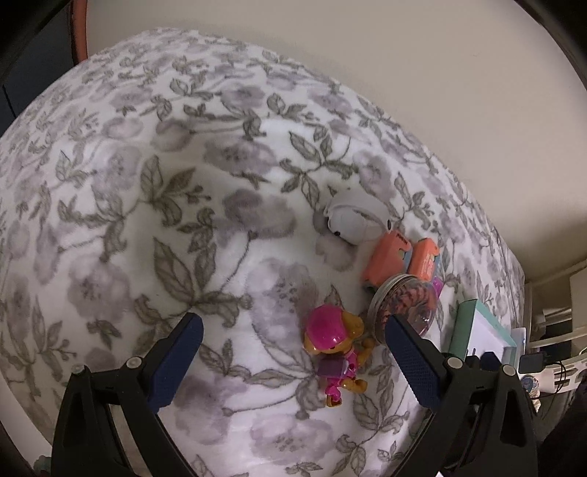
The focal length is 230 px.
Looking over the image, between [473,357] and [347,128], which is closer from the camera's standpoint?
[473,357]

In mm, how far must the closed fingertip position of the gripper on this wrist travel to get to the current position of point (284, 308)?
51

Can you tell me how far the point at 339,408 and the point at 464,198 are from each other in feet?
1.34

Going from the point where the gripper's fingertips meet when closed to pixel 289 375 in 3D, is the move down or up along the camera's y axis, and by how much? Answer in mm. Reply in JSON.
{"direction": "down", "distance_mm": 65}

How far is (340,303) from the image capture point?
0.20 meters

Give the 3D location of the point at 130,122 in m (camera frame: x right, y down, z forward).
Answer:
(-0.197, -0.158, 0.187)

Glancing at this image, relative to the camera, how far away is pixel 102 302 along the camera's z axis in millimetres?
133

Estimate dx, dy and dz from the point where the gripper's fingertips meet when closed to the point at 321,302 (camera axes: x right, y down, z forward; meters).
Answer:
(0.025, 0.008, 0.060)

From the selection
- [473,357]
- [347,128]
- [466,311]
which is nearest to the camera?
[473,357]

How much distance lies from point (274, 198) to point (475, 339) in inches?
13.56

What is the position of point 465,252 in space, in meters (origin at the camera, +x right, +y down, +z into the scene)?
(0.272, 0.000, 0.280)

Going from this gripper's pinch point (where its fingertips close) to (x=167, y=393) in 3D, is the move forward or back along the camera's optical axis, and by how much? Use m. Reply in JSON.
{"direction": "back", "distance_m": 0.066}

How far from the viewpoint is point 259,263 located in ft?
0.61

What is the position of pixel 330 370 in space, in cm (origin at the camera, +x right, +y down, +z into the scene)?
(2.9, 8.8, 15.1)

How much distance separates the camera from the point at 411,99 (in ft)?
0.98

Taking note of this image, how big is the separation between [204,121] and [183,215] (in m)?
0.13

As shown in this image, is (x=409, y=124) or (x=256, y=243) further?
(x=409, y=124)

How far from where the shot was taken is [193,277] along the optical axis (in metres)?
0.17

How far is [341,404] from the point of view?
0.17 metres

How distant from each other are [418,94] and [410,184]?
19.6 centimetres

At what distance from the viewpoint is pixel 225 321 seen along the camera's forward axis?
0.16 meters

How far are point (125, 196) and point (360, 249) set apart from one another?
23.6 cm

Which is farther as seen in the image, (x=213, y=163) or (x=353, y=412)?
(x=213, y=163)

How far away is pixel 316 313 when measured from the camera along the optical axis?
0.16 m

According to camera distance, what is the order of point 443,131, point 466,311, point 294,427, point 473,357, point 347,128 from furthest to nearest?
point 443,131
point 347,128
point 466,311
point 473,357
point 294,427

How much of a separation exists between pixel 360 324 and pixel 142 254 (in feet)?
0.59

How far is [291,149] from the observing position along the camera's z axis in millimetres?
235
